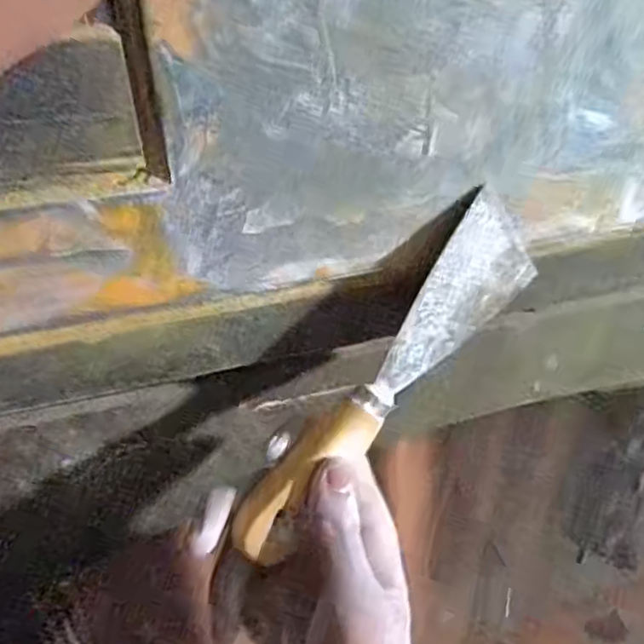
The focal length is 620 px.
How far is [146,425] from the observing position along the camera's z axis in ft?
0.908

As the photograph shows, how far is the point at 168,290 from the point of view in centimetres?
23.2

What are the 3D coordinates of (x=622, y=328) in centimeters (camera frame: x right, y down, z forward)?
(16.2, 0.3, 33.4)

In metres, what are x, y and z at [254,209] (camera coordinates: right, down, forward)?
(-0.024, -0.040, 0.222)

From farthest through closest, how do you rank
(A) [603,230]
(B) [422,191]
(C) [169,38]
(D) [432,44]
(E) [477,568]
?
(E) [477,568] > (A) [603,230] > (B) [422,191] > (D) [432,44] > (C) [169,38]

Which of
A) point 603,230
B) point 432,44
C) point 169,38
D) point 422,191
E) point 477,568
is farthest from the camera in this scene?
point 477,568

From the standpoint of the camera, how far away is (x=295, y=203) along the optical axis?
0.739 feet

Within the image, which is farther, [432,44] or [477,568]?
[477,568]

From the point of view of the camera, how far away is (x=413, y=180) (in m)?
0.233

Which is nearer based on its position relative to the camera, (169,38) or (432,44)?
(169,38)

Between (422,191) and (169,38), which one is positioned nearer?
(169,38)

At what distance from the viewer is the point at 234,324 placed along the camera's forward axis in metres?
0.250

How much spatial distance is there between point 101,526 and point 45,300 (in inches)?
5.53

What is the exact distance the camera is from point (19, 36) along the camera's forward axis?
14.1 centimetres

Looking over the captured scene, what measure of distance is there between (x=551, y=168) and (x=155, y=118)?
15.4 cm

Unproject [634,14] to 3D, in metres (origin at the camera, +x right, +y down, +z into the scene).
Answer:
(0.111, -0.109, 0.219)

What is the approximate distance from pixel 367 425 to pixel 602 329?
162 mm

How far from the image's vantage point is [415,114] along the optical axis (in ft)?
0.714

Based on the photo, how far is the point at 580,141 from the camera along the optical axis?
0.803ft

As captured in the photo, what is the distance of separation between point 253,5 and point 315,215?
0.074 m

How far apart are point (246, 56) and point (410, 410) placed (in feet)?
0.636

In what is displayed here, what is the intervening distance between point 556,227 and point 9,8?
216mm

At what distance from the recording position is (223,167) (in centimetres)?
21.0
